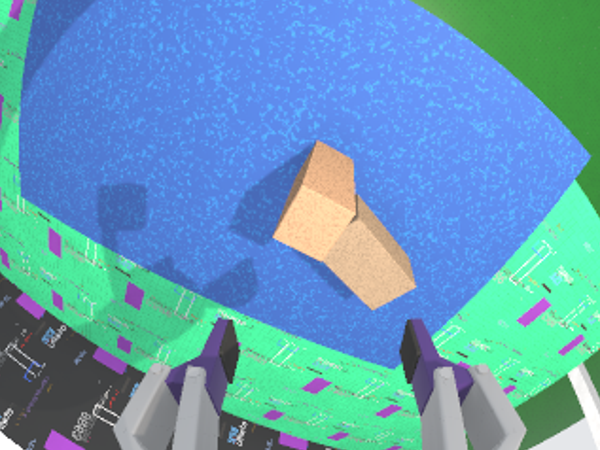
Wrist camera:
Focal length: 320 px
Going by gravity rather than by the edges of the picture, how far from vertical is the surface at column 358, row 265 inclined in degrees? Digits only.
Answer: 90
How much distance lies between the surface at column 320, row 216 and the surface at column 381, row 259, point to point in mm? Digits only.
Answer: 111
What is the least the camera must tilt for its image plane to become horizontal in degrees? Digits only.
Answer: 31
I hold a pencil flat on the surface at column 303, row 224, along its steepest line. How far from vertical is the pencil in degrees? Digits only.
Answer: 90
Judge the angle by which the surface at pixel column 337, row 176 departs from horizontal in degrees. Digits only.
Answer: 90
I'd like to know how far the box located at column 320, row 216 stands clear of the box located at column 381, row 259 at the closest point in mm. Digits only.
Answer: 15
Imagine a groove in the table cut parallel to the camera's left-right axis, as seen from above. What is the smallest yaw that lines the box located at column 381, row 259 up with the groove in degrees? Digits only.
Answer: 48
